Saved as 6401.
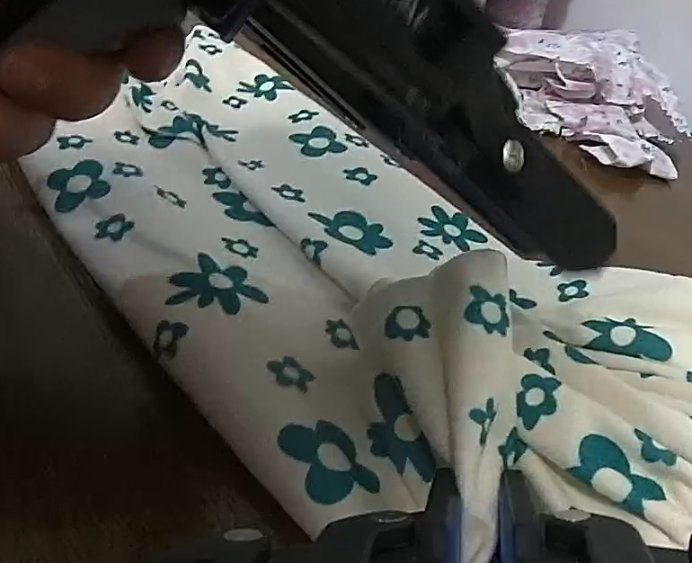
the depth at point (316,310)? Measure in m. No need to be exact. approx. 0.22 meters
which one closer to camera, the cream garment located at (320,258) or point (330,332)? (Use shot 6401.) point (330,332)
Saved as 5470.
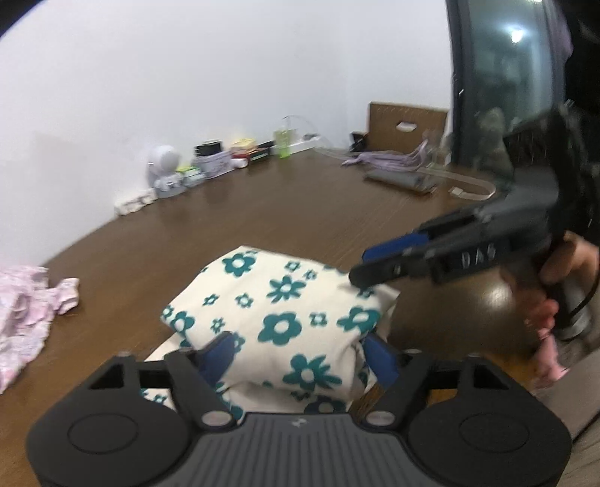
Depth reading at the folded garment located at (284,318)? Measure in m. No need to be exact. approx. 0.19 meters
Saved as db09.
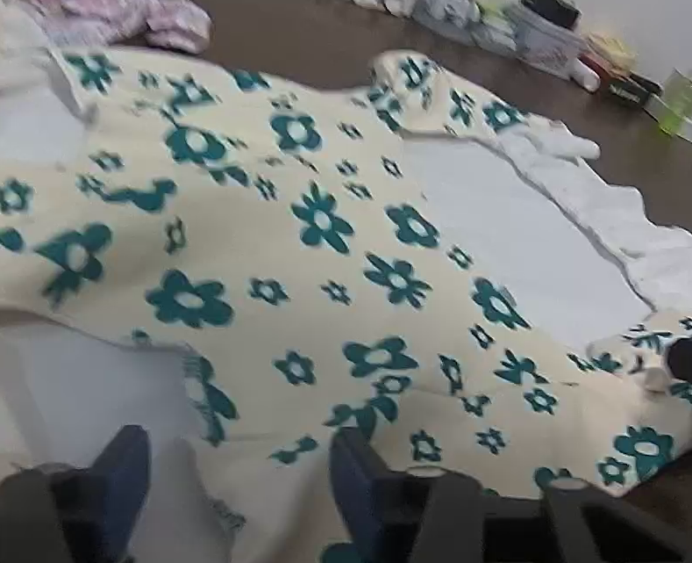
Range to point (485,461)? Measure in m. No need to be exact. approx. 0.22 meters
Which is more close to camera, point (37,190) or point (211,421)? point (211,421)
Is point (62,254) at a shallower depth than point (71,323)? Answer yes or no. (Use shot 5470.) no
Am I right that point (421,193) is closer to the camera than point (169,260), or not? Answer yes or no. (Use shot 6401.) no
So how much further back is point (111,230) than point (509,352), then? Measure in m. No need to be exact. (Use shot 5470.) approx. 0.31 meters
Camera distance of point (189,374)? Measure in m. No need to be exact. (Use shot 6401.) approx. 0.19 meters
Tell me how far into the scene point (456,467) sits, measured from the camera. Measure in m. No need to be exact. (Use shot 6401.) approx. 0.14 meters
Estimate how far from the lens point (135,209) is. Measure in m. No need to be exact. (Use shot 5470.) approx. 0.59 meters
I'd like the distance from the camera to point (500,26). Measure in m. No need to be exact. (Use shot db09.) approx. 0.78 meters
